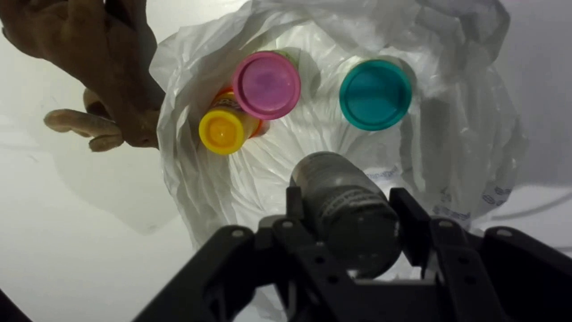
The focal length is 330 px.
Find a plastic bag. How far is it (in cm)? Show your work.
Position in the image: (449, 152)
Edges: (158, 128), (509, 100)
Size in the image = √((509 - 158)² + (128 - 100)²) = 352 px
True size ≈ 28.2 cm
Depth = focal length × true size / size in the image = 330 × 28.2 / 352 = 26.4 cm
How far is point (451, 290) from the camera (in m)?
0.083
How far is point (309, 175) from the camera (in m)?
0.179
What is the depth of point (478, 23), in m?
0.202
